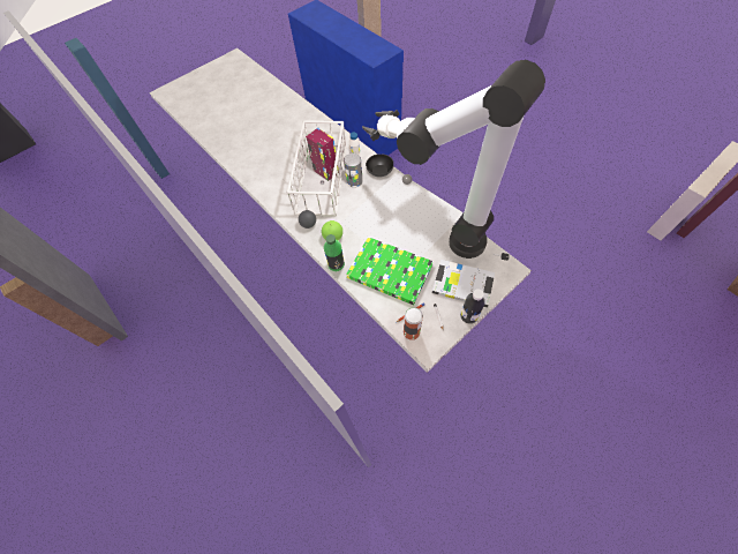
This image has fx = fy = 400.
Can you tell how far the surface at (649,536) is from the camera?
A: 5 feet B: 1 foot C: 3 feet D: 11 feet
A
Taking depth into account, what's the distance between the can at (353,170) and the book at (461,281)? (in feet) Roughly is fine.
2 feet
How far from the camera would you say the book at (461,281) is? (in feet) Roughly is fine.
4 feet
Give the depth of the can at (353,170) relative to the camera.
A: 5 feet B: 3 feet
A
So how far away from us is the bottle at (333,253) in this picture?
A: 7 feet B: 4 feet C: 3 feet
B
Is the surface at (127,157) further back in the scene than the surface at (474,268)?
A: Yes B: No
B
How far away from the viewer does the surface at (685,443) sit?
A: 6 feet B: 10 feet
A
How far is the surface at (12,429) from where the picture was taken?
A: 51 feet B: 26 feet C: 7 feet D: 13 feet
C
